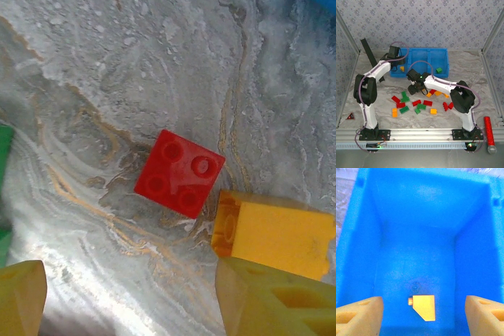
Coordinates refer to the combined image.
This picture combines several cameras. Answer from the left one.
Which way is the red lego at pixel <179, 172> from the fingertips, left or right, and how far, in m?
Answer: right 0.022m
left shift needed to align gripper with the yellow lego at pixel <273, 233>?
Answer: no
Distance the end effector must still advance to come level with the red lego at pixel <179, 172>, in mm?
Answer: 44mm
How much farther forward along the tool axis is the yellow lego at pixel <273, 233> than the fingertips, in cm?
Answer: 2.3cm
